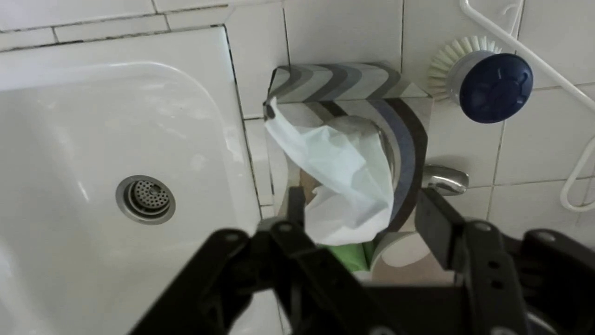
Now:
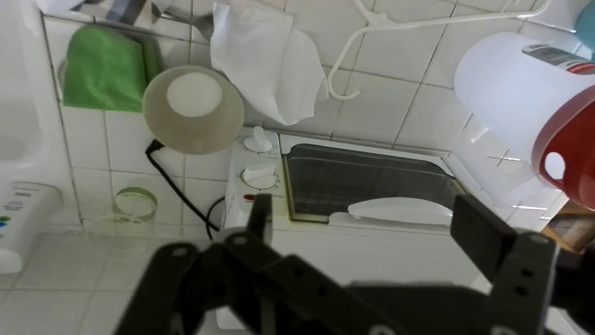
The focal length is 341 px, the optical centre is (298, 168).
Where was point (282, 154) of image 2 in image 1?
hidden
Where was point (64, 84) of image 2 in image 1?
hidden
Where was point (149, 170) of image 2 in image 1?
hidden
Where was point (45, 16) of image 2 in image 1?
[262, 207]
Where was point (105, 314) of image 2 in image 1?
out of view
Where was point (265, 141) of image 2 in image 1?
hidden
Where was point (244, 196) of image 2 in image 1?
out of view
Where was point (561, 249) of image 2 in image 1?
on the gripper
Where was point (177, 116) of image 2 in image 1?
[391, 269]
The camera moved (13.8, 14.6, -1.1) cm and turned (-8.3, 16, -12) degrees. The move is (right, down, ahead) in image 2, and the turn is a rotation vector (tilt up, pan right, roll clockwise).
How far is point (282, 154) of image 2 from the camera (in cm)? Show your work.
Same point in image 1: hidden, so can't triangulate
Depth ≈ 46.1 cm
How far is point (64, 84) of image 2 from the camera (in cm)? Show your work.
Same point in image 1: hidden, so can't triangulate
Depth ≈ 44.0 cm
